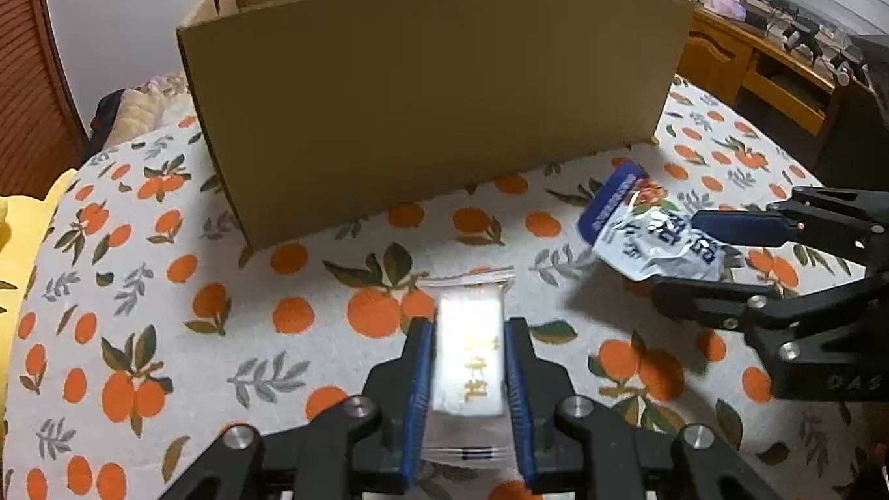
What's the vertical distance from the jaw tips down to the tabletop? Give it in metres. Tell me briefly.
The tips are 0.036 m up.

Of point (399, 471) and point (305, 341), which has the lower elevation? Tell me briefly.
Point (305, 341) is lower.

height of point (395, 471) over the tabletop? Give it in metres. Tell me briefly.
It's 0.074 m up.

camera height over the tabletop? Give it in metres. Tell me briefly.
It's 0.152 m up.

